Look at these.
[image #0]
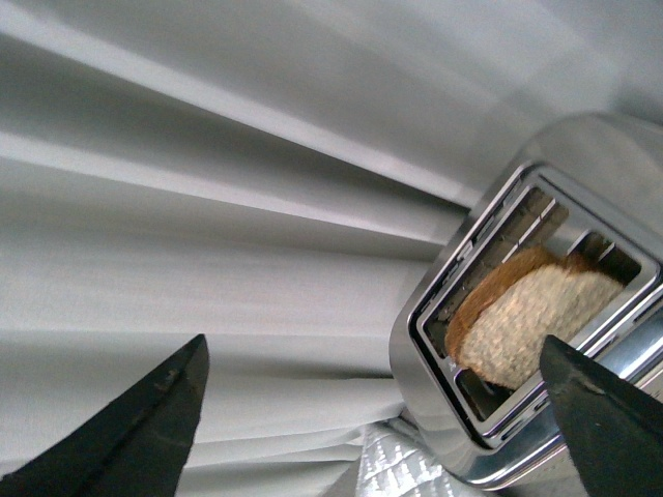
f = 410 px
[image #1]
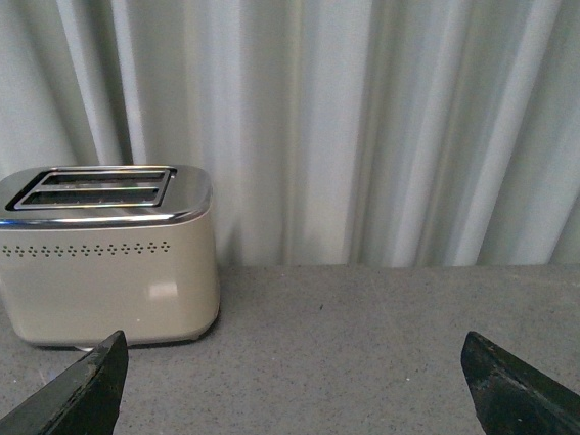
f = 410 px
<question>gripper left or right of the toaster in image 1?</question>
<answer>Right.</answer>
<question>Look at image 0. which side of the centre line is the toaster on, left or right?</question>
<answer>Right.</answer>
